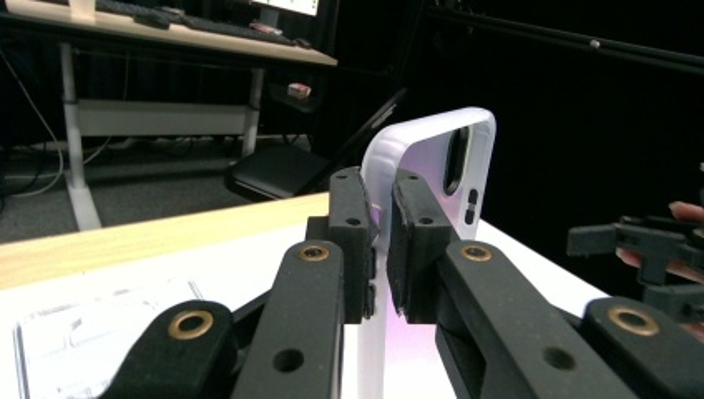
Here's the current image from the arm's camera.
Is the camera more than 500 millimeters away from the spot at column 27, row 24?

yep

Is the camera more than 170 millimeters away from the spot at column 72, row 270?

yep

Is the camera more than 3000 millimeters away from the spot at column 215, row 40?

nope

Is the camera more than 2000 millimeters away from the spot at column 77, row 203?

nope

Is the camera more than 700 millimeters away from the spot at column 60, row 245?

nope

